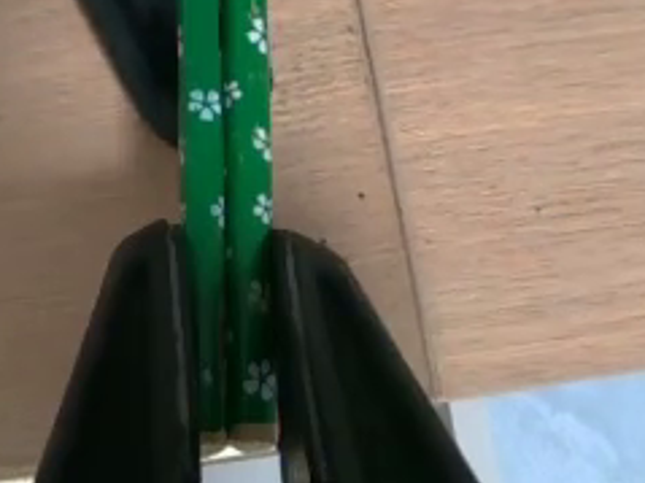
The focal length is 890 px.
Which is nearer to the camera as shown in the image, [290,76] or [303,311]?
[303,311]

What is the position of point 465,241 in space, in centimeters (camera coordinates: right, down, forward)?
(2.6, 0.0, 17.3)

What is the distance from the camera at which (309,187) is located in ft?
0.55

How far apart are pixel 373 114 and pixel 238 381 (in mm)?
69

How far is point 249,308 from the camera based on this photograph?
0.13 metres

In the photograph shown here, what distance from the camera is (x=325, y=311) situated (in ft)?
0.38

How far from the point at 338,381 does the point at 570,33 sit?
109 millimetres

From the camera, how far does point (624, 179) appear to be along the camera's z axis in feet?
0.60

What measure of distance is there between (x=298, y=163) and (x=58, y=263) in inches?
1.90

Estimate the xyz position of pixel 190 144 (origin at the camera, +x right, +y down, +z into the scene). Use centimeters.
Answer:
(-2.1, -1.5, 13.7)

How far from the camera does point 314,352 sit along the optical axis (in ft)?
0.35

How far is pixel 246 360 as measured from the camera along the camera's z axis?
0.13 meters

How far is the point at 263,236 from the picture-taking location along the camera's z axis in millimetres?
134

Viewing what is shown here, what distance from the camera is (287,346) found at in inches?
4.40

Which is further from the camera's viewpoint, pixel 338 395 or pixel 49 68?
pixel 49 68
